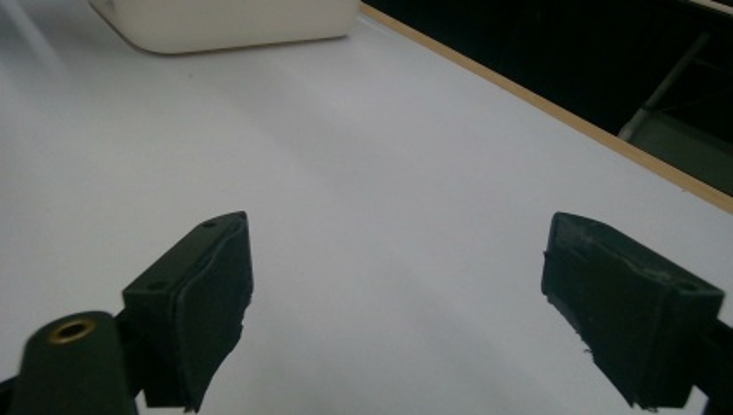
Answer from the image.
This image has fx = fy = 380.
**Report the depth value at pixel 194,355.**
Looks like 6.6 cm.

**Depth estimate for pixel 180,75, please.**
The camera is 29.8 cm from pixel 180,75.

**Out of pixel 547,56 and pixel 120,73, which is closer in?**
Pixel 120,73.

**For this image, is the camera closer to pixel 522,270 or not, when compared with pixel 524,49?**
yes

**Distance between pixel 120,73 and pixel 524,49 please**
Around 147.9 cm.

